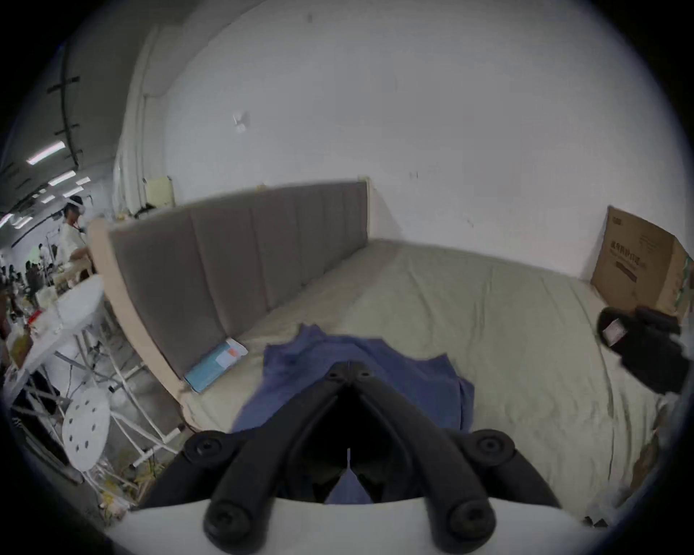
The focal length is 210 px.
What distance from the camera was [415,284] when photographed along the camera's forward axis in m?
0.685

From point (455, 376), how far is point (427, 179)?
96.2 cm

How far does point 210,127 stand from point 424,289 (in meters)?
2.385

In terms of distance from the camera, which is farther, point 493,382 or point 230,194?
point 230,194

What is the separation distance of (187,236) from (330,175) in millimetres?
1051

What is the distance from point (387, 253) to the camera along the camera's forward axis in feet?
3.187

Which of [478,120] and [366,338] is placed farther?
[478,120]

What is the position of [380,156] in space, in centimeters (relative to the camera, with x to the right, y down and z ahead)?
(18.3, -67.3, 100.2)

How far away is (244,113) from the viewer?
1.190m

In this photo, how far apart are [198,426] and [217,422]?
0.045 meters

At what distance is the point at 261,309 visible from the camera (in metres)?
0.533

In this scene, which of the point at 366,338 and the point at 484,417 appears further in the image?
the point at 366,338

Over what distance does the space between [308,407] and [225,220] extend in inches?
17.02

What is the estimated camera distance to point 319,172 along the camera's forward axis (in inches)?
46.95

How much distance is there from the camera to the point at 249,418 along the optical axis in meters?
0.276

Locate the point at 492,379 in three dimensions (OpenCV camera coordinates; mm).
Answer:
(301, 210, 323)

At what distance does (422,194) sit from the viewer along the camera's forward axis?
99.9 cm

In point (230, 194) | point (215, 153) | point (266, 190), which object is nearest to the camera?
point (230, 194)

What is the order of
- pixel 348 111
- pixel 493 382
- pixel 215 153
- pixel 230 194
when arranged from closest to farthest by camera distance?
1. pixel 493 382
2. pixel 230 194
3. pixel 348 111
4. pixel 215 153

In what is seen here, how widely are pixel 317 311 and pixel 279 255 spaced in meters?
0.192

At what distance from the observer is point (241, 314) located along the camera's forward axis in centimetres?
47.0

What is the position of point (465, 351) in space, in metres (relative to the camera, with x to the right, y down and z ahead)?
(0.272, 0.167, 0.404)

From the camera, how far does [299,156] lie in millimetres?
1195
